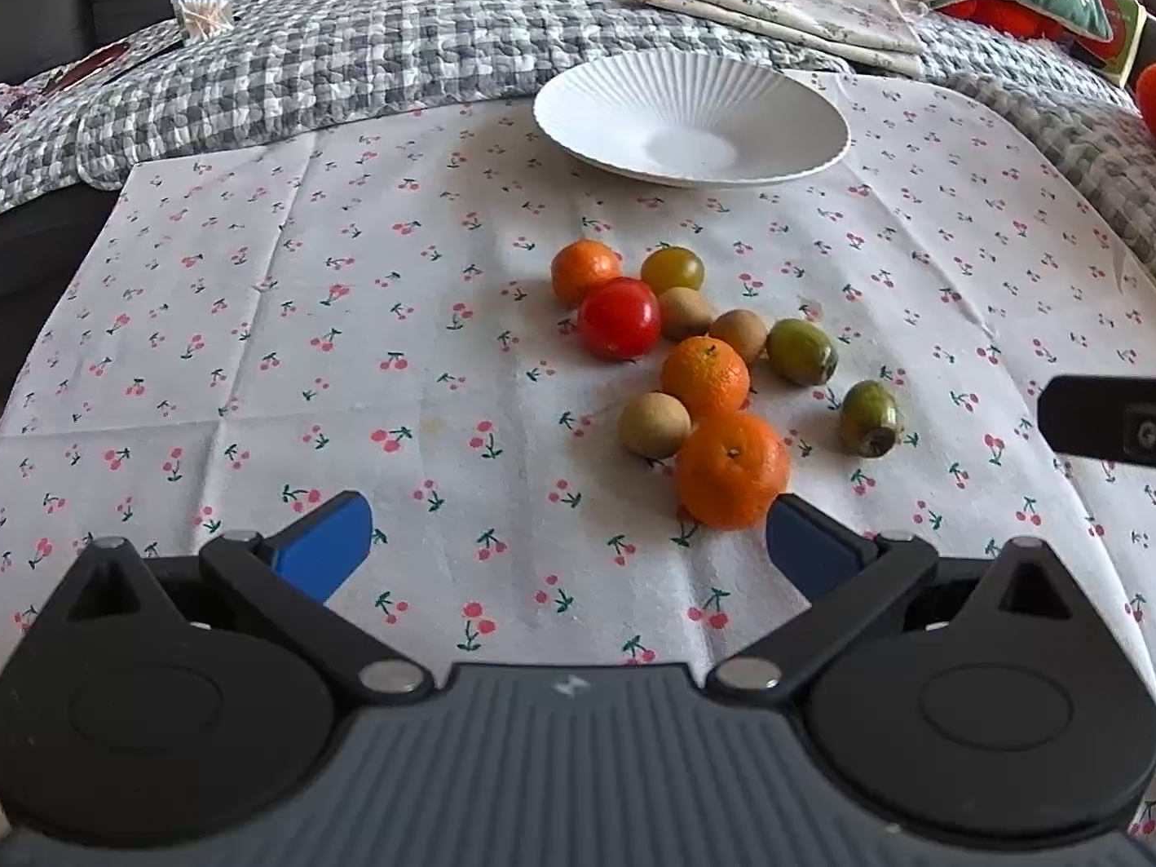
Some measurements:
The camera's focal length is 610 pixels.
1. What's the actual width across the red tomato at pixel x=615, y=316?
~3.7 cm.
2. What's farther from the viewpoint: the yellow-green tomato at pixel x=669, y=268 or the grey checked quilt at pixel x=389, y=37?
The grey checked quilt.
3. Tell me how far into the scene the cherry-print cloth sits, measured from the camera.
~30.5 cm.
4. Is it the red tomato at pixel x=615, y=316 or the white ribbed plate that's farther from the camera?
The white ribbed plate.
